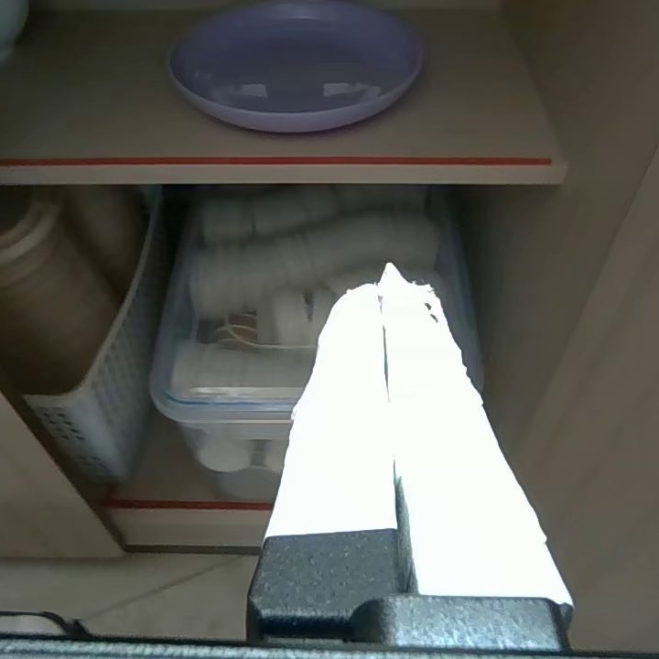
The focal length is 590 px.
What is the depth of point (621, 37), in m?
0.318
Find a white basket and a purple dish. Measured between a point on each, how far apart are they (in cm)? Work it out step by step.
White basket: pixel (92, 417), depth ~ 58.6 cm
Purple dish: pixel (291, 65), depth ~ 49.9 cm
Difference in the image plane ~ 37.5 cm
Depth difference = 58.6 - 49.9 = 8.7 cm
Straight-line distance = sqrt(difference in the image plane**2 + depth difference**2) = sqrt(37.5**2 + 8.7**2) = 38.5 cm
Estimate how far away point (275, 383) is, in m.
0.530
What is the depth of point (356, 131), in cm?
43.2
